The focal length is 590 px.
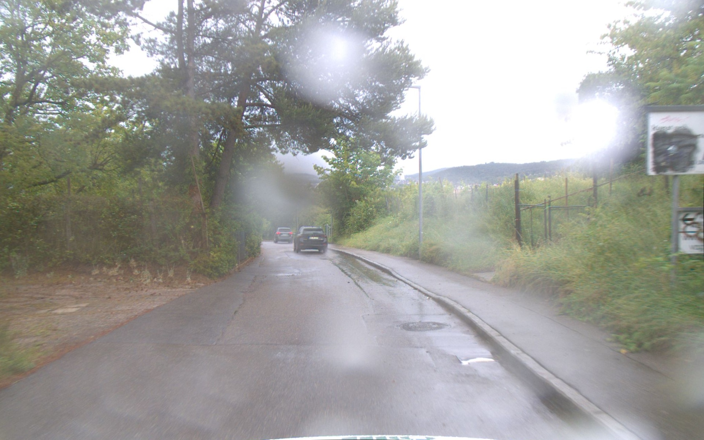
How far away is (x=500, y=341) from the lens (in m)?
7.07

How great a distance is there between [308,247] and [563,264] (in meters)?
23.6

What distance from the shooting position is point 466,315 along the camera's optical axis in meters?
9.08

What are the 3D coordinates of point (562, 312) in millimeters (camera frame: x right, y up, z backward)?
(2913, -1305, -8416)

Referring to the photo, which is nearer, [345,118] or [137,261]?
[137,261]

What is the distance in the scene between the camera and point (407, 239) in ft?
91.3

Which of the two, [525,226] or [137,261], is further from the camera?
[525,226]

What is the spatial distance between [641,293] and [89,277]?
12.4m

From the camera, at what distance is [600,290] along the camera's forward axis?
24.4ft

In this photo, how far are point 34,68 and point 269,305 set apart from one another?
1354 centimetres

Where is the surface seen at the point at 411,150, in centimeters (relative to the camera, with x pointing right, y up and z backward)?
(161, 188, -1783)

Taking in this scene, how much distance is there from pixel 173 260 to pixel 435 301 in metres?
7.17

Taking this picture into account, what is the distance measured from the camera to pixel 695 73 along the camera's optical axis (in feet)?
26.3

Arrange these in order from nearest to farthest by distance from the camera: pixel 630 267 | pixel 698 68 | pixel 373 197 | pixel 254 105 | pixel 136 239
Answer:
pixel 630 267
pixel 698 68
pixel 136 239
pixel 254 105
pixel 373 197

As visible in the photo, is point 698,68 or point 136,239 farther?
point 136,239

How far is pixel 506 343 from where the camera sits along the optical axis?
22.1 feet

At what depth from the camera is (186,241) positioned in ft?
49.6

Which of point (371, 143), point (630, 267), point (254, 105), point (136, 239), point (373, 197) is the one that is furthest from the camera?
point (373, 197)

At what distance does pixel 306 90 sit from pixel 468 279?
700cm

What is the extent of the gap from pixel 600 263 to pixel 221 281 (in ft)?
32.6

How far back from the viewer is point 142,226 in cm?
1493

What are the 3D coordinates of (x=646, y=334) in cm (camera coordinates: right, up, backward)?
(299, -117, -612)

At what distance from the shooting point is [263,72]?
46.5 ft
